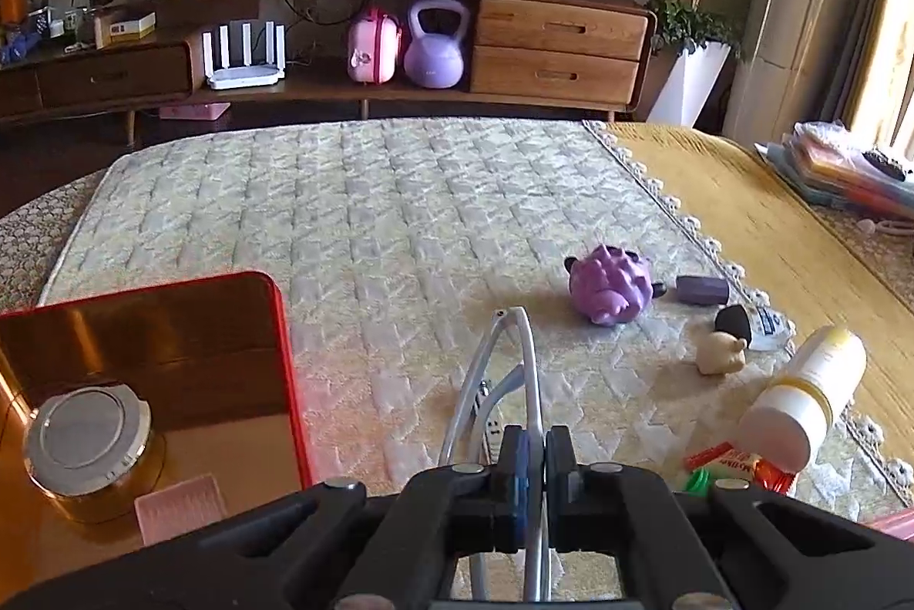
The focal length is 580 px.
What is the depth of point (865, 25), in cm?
137.8
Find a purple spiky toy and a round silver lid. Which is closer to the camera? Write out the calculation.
Purple spiky toy: at (610, 283), depth: about 34.0 cm
Round silver lid: at (88, 436), depth: about 20.1 cm
Comparison: 20.1 < 34.0
Closer to the camera: round silver lid
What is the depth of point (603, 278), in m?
0.341
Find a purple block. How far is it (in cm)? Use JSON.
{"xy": [696, 290], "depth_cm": 39.3}
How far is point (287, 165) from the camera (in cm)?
47.0
